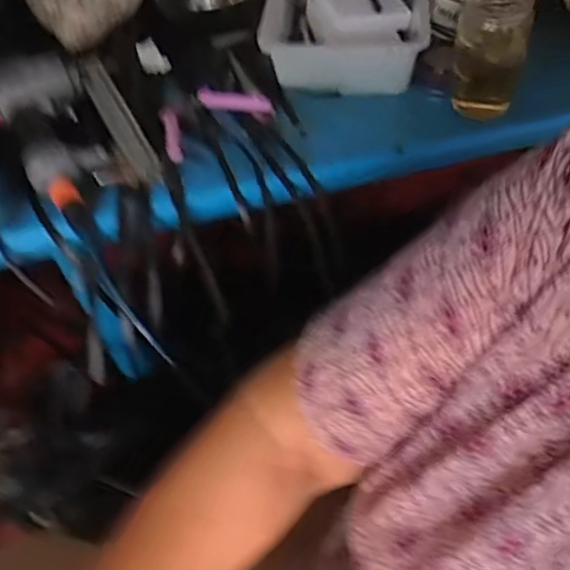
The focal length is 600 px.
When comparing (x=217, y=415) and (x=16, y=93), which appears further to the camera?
(x=16, y=93)

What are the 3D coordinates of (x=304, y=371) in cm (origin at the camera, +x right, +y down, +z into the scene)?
(1.1, 4.7, 32.9)

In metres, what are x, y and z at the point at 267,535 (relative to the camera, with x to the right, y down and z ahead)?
(-0.010, 0.147, 0.356)

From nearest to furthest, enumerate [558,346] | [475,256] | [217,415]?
[558,346]
[475,256]
[217,415]

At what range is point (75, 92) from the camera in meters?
0.740

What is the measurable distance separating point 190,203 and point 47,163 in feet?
0.524

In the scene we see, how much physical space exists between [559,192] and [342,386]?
145 mm

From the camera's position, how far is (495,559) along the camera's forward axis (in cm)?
23.4

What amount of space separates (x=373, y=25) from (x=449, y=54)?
0.405ft

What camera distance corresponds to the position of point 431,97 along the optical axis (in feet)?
2.499

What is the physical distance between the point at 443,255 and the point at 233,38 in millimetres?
689

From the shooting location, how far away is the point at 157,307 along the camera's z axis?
0.674m

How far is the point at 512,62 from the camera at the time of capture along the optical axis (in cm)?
66.9

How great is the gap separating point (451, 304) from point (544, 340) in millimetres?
43

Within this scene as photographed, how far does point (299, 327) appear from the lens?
0.936 m

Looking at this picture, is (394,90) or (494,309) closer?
(494,309)

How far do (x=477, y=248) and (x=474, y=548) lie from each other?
0.120 meters

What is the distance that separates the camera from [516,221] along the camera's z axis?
0.231 meters

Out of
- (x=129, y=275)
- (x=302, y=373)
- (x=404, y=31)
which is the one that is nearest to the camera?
(x=302, y=373)

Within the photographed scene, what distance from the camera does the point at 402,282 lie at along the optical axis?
0.921 ft

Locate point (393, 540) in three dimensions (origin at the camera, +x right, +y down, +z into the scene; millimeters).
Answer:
(53, 125, 296)

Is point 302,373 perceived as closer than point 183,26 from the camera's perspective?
Yes

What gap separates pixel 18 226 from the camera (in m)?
0.656
